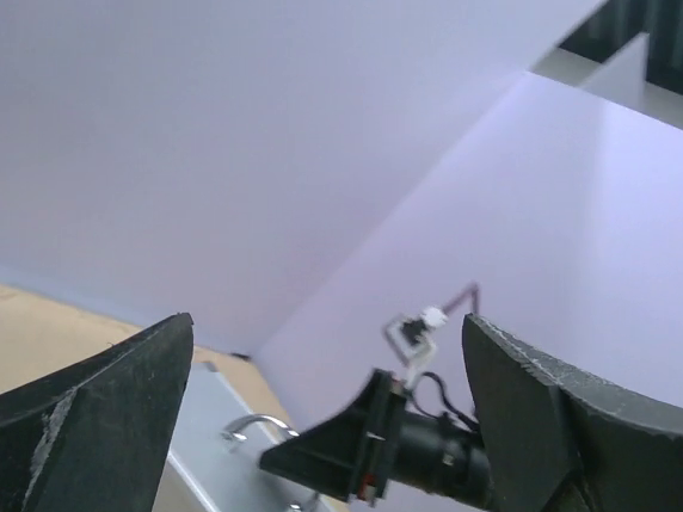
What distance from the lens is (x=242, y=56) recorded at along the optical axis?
25.34 inches

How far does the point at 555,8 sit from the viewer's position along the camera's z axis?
0.944 m

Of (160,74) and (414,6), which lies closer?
(160,74)

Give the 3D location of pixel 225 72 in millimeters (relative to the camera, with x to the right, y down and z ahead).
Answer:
(-161, -254, 642)

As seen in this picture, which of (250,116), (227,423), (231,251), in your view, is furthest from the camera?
(231,251)

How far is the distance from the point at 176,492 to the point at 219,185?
1.707ft

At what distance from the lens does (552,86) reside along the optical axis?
3.302 feet

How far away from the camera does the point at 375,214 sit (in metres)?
1.030

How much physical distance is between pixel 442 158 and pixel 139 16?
69.6 cm

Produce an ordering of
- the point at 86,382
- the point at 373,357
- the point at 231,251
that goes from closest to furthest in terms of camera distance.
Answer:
the point at 86,382, the point at 231,251, the point at 373,357

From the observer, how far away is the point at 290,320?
42.24 inches

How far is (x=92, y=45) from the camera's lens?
0.532 metres

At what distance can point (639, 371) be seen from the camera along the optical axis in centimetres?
73.2

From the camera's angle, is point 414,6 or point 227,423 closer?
point 227,423

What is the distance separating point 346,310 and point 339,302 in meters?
0.028

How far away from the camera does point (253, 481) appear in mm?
362

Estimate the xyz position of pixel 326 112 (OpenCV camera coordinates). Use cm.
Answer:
(-2.5, -24.2, 78.4)

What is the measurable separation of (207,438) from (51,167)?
419 millimetres

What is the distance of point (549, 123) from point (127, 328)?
2.977 feet

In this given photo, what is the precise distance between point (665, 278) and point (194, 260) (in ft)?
2.621

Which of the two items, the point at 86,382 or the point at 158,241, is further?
the point at 158,241

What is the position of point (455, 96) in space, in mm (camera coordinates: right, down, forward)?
(232, -326, 937)

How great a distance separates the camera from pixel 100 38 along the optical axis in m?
0.532
